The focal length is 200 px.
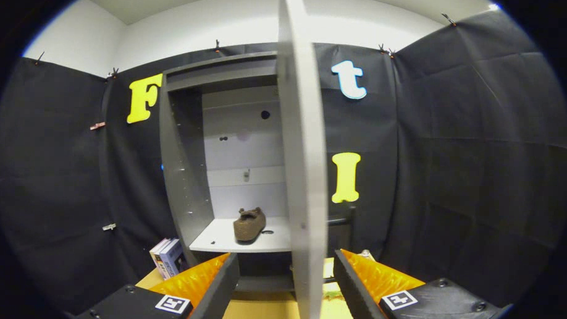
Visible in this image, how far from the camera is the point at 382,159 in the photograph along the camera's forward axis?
43.06 inches

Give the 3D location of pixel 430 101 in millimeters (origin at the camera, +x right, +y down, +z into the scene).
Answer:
(767, -362, 820)

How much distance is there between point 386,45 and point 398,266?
1.706 m

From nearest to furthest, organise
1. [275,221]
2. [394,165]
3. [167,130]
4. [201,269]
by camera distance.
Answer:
[201,269]
[167,130]
[275,221]
[394,165]

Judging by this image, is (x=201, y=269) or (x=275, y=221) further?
(x=275, y=221)

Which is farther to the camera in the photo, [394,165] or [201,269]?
[394,165]

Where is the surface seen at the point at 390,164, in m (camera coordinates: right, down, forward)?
(0.639, 0.029, 1.098)

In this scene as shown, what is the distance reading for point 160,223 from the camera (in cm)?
102.1

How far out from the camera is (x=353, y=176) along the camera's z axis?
109.1 cm

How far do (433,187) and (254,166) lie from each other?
35.42 inches

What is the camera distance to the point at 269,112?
0.822 meters

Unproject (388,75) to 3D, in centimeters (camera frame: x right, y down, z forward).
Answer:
(66.8, -63.1, 106.8)

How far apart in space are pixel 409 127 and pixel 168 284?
125.5 centimetres

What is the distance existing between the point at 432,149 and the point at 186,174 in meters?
1.132

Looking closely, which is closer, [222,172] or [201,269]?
[201,269]

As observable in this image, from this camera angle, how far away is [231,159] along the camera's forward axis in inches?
32.92

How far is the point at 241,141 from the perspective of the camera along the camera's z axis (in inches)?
32.73

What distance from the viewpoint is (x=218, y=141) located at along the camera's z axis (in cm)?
83.0

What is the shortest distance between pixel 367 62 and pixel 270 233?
121.9 centimetres

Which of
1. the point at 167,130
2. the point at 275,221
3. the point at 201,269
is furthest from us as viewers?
the point at 275,221

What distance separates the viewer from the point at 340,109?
3.476 ft

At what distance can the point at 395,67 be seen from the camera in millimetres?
1048

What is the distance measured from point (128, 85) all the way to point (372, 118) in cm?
156.6
